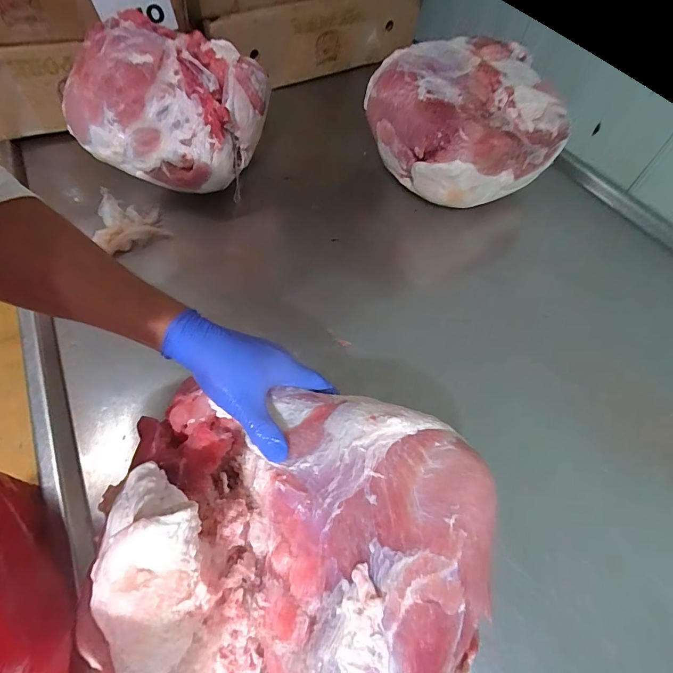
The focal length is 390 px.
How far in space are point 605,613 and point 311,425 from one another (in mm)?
417

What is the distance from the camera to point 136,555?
0.227 meters

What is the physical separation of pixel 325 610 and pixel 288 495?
0.273ft

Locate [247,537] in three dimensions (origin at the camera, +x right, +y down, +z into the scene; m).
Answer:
(-0.075, 0.170, 0.329)

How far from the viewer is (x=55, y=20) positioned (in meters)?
0.719

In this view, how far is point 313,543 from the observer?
299mm

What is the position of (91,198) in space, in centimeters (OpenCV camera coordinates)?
(-54.5, -30.6, 86.4)

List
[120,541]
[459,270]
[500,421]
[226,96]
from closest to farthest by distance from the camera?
[120,541] → [226,96] → [459,270] → [500,421]

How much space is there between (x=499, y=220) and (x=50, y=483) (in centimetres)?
88.6

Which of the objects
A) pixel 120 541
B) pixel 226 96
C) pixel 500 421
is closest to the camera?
pixel 120 541

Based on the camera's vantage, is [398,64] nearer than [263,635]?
No

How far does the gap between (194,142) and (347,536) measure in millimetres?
678

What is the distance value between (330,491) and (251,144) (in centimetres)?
70.2

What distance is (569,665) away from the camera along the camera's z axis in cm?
43.0

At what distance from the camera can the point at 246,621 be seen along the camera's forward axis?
28.3cm

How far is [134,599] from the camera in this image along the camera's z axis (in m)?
0.231

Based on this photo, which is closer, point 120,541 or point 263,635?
point 120,541

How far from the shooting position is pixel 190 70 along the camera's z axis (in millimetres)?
660

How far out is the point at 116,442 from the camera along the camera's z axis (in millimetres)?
537

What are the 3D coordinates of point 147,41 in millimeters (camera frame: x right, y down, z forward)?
(-327, -509, 671)

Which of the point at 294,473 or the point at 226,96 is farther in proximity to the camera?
the point at 226,96

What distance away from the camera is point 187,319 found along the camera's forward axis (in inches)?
13.78

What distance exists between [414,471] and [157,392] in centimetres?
40.8
